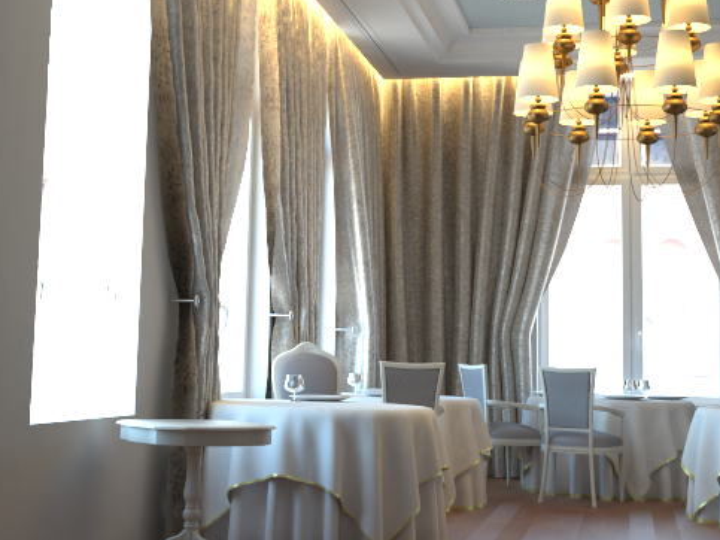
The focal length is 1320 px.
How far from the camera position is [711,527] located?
32.1 feet

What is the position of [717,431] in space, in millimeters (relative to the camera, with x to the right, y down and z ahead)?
(2623, 1178, 10034)

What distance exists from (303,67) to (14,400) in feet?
17.1

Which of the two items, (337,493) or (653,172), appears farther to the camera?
(653,172)

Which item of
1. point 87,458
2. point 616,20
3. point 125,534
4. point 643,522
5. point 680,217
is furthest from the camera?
point 680,217

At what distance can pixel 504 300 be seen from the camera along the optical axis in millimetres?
13466

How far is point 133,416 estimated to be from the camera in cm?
749

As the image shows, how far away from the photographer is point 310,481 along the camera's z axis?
761 centimetres

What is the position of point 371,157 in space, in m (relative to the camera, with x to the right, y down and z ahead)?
(0.12, -1.12, 13.09)

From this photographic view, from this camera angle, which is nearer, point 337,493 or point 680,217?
point 337,493

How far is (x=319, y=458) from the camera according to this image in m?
7.63

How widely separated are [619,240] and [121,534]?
13924 mm

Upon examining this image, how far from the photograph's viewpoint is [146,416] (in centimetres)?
771

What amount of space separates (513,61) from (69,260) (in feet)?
21.5

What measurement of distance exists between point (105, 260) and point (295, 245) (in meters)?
2.92

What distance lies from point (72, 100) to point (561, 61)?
3.25m

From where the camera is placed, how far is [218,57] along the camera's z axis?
8388 millimetres

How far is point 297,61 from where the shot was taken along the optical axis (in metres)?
10.4

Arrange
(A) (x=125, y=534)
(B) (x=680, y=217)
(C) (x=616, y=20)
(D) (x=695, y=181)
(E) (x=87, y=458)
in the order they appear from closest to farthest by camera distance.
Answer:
(E) (x=87, y=458), (A) (x=125, y=534), (C) (x=616, y=20), (D) (x=695, y=181), (B) (x=680, y=217)

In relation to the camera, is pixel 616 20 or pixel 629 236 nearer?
pixel 616 20

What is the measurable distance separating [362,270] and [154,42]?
5.08 metres

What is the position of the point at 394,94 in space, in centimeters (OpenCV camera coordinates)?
(36, -185, 1392)

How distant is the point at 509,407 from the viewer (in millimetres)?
13336
